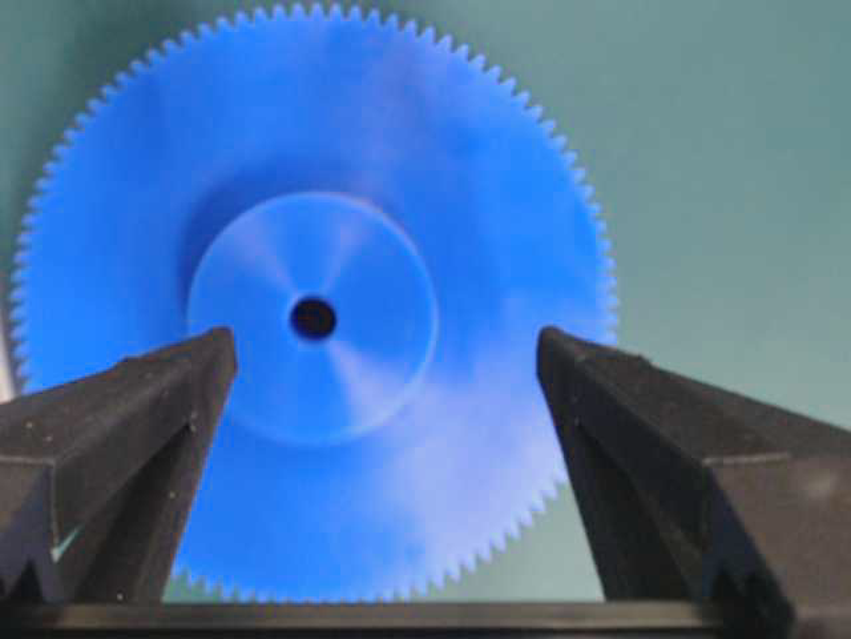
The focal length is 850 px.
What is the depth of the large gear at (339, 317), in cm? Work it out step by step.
Real size ≈ 14.8 cm
Edge pixels: (131, 70), (517, 527)
Apparent size = √((517 − 131)² + (527 − 70)²) = 598 px
Depth = focal length × real size / apparent size = 850 × 14.8 / 598 = 21.0 cm
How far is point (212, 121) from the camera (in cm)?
20.5
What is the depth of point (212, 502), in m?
0.214
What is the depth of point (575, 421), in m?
0.143
